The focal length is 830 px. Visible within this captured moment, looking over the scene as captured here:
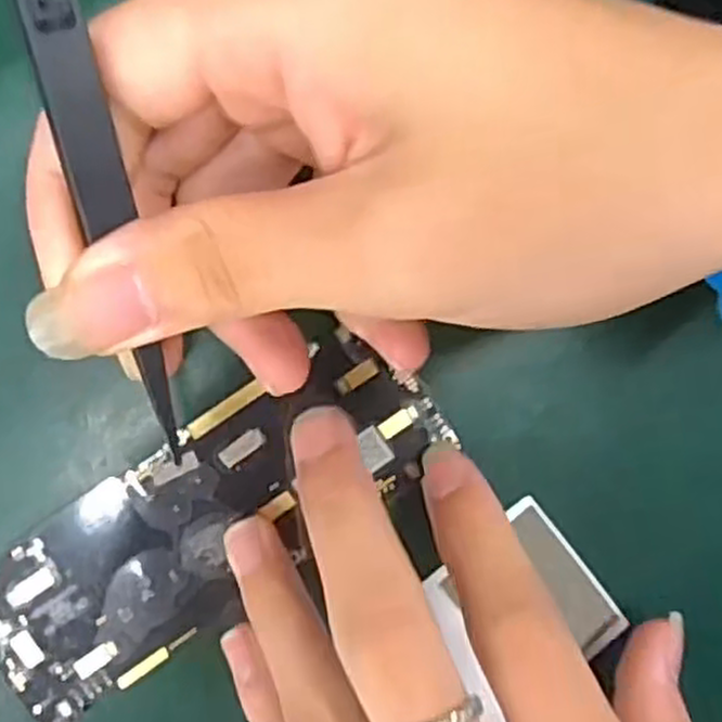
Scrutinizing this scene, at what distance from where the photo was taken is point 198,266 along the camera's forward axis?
0.145 metres

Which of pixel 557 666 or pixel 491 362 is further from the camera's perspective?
pixel 491 362

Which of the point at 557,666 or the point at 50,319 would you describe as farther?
the point at 557,666

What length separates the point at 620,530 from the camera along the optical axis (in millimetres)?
228

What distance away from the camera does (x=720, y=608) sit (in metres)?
0.236

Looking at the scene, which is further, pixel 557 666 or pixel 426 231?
pixel 557 666

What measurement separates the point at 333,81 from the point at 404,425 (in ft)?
0.334

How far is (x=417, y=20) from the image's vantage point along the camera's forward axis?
0.130 meters

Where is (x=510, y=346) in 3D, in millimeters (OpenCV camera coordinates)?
(39, -4, 218)

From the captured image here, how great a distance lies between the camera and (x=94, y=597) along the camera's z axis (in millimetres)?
204

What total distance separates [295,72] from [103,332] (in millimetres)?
55

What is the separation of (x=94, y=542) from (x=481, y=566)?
0.095m

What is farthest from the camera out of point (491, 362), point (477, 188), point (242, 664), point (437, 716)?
point (491, 362)

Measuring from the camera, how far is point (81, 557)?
20.3 cm

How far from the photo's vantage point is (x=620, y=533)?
0.228 m

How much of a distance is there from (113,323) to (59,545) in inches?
3.26

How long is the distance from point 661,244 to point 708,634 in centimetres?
14.7

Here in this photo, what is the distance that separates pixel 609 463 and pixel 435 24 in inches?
5.36

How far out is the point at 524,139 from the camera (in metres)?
0.132

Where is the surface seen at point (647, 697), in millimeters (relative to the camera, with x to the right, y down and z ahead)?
(68, 80, 197)

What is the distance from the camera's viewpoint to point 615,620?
0.735 ft

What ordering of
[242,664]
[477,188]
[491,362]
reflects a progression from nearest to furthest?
[477,188] < [242,664] < [491,362]

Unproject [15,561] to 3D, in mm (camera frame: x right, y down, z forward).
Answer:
(-84, 48, 200)
